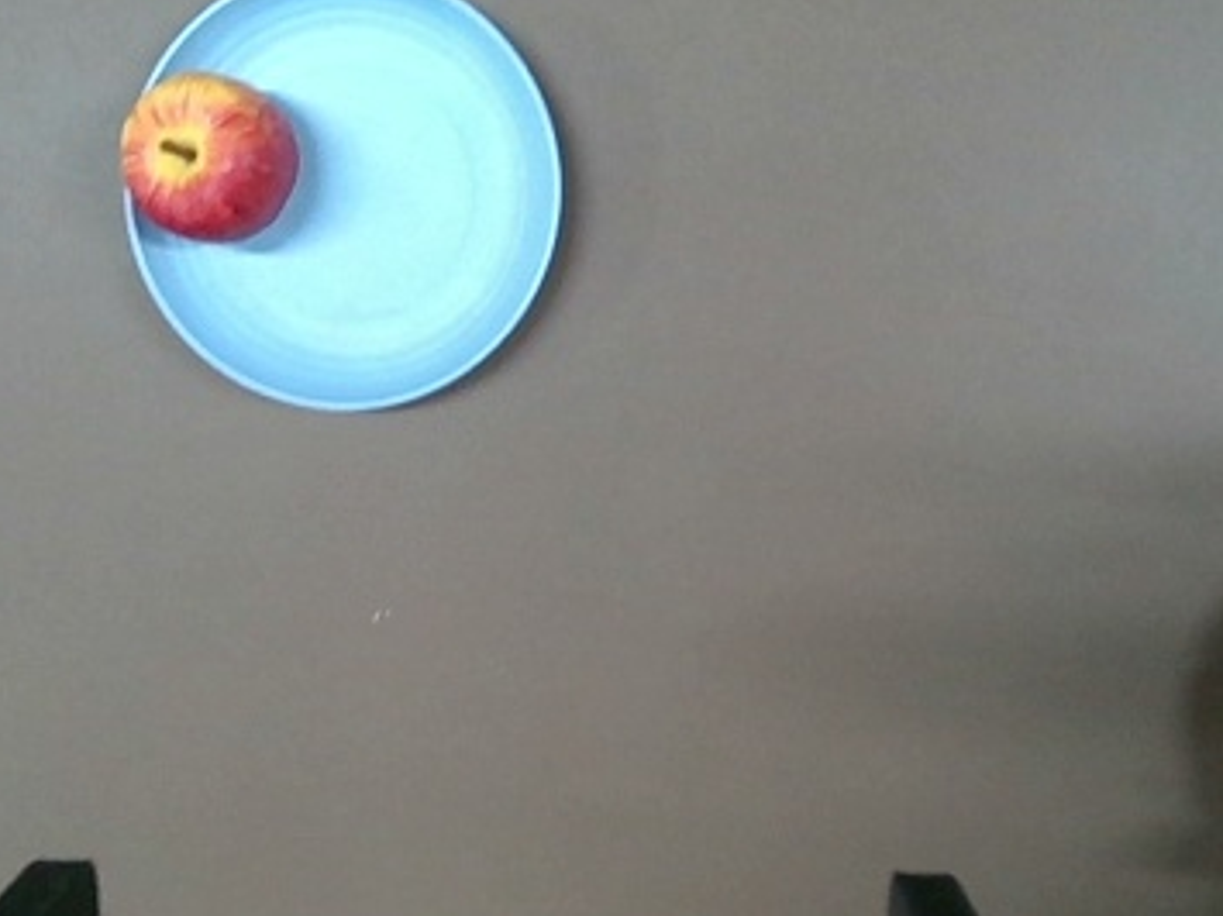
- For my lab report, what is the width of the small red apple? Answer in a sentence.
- The true width of the small red apple is 0.074 m.
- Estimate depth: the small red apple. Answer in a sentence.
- Along the camera's viewing axis, the small red apple is 0.567 m out.
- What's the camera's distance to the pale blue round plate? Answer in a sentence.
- The picture puts the pale blue round plate at a depth of 0.622 m.
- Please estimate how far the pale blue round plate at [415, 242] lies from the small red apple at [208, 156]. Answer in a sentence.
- The distance from the pale blue round plate to the small red apple is 0.102 m.
